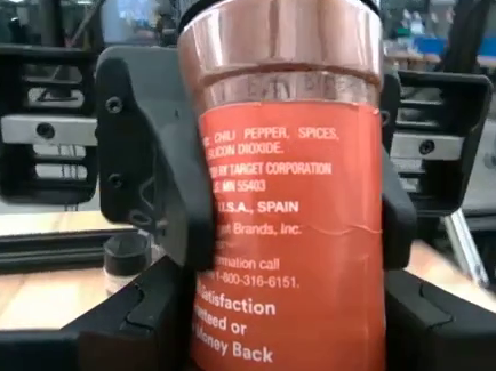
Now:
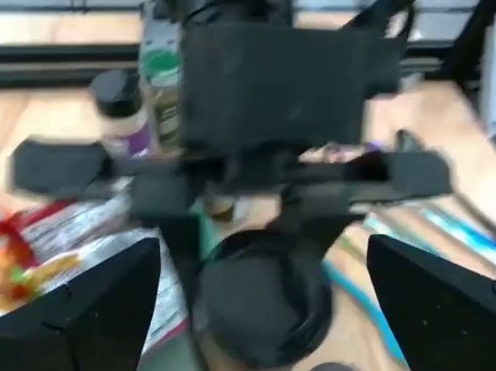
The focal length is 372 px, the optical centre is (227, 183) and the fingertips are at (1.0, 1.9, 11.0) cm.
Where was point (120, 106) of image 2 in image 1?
[131, 264]
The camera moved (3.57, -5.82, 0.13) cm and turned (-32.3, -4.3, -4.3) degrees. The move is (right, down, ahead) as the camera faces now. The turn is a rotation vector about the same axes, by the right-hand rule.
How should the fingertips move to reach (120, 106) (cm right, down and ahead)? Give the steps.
Same point in image 1: (131, 264)
Lens distortion: small
With the camera's turn undone = (131, 264) rotated by (32.3, 4.3, 4.3) degrees = (160, 41)
Parallax in y = 41 - 106 = -65 px
Pixels from centre = 41 - 183 = -142 px
Depth = (focal length * move down - pixels from centre * move ahead) / parallax = (372 * (-5.82) - (-142) * 0.13) / (-65) = (-2165.04 - (-18.46)) / (-65) = -2146.58 / (-65) = 33.0 cm
Right of the camera = (x - centre x) * depth / focal length = (120 - 227) * 33.0 / 372 = -9.5 cm
Down from the camera = (y - centre y) * depth / focal length = (106 - 183) * 33.0 / 372 = -6.8 cm
Offset = (right, down, depth) - fingertips = (-9.5, -6.8, 33.0) - (1.0, 1.9, 11.0) = (-10.5, -8.7, 22.0) cm
Between the fingers? no
